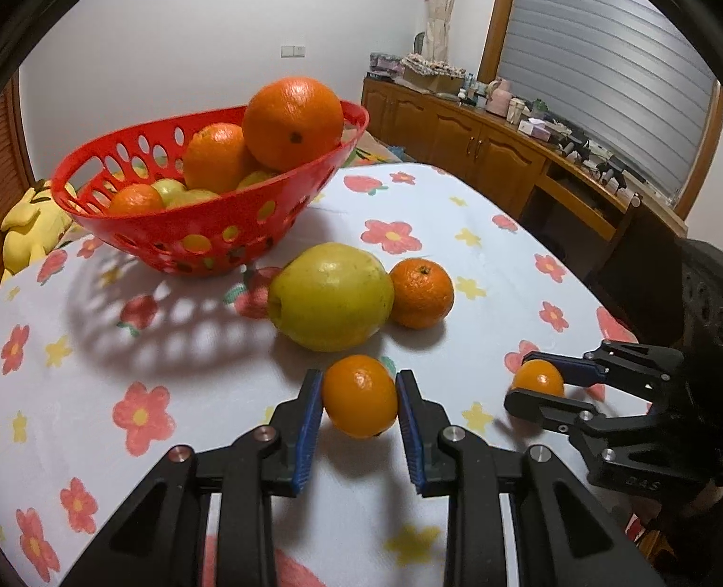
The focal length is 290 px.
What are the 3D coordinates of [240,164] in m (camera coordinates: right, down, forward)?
(-0.096, -0.102, 0.199)

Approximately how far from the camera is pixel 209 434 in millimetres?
121

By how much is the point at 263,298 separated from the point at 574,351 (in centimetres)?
25.2

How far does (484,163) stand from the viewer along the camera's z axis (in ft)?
4.189

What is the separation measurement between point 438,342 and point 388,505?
10.6 centimetres

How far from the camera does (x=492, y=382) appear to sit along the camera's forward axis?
0.547 ft

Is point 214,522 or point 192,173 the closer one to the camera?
point 214,522

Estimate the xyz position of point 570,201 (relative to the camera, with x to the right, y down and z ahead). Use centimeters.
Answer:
(88.3, -40.0, 94.9)

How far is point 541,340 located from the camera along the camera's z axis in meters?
0.197

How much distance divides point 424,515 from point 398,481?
23 mm

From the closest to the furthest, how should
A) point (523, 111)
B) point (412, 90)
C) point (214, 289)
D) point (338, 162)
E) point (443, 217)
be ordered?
point (338, 162)
point (214, 289)
point (443, 217)
point (523, 111)
point (412, 90)

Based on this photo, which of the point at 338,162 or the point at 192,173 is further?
the point at 192,173

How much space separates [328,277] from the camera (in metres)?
0.131

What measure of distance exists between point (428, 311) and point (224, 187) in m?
0.178

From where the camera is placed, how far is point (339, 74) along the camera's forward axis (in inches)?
66.52

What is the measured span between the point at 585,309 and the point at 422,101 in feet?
5.567

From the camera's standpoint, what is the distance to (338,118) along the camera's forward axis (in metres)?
0.177

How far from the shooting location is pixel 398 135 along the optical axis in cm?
174.7

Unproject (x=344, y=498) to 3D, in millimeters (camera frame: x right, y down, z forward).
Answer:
(-8, 96, 111)

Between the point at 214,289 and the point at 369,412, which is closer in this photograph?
the point at 369,412

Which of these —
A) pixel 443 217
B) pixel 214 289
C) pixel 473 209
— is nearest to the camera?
pixel 214 289

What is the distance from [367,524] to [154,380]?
13.9 cm

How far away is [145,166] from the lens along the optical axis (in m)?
0.209
